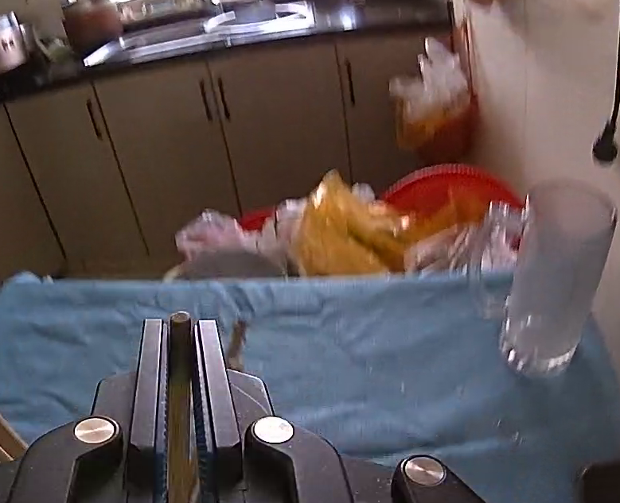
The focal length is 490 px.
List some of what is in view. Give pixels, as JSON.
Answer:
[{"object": "tall clear glass", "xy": [555, 287]}]

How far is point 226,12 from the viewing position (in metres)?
1.588

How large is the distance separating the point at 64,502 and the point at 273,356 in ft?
1.332

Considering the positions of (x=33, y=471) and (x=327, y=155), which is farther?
(x=327, y=155)

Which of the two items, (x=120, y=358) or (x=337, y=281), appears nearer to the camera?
(x=120, y=358)

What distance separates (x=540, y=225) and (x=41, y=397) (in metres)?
0.475

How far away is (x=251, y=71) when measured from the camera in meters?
1.306

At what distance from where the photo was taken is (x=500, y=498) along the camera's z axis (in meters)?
0.321

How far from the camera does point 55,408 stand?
40.6 centimetres

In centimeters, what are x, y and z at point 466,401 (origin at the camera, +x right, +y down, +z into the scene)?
(14.2, 12.9, 39.8)

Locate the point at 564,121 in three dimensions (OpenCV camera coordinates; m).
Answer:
(0.417, -0.185, 0.682)

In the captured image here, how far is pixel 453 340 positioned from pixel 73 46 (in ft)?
5.655

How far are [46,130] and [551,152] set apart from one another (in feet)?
4.776

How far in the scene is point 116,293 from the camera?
54.4cm

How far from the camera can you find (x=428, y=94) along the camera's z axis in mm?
1110

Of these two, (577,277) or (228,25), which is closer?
(577,277)

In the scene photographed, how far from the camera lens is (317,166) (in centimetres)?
148.6

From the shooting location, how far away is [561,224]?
345mm
